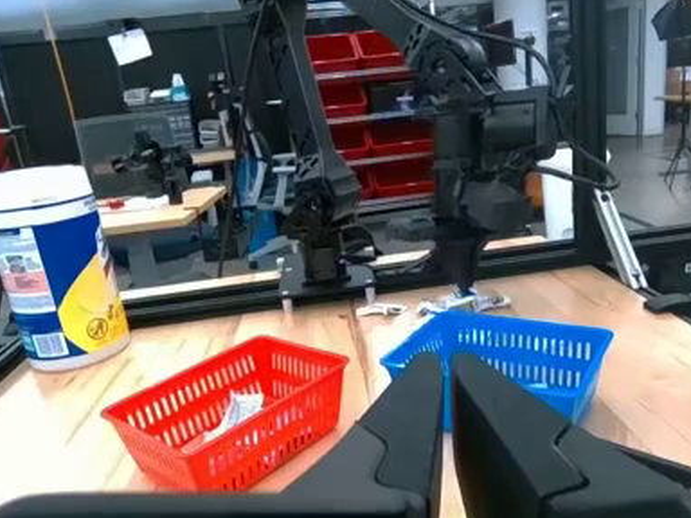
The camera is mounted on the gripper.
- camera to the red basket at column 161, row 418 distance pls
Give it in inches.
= 17.6
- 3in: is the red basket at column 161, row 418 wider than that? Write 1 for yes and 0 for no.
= 1
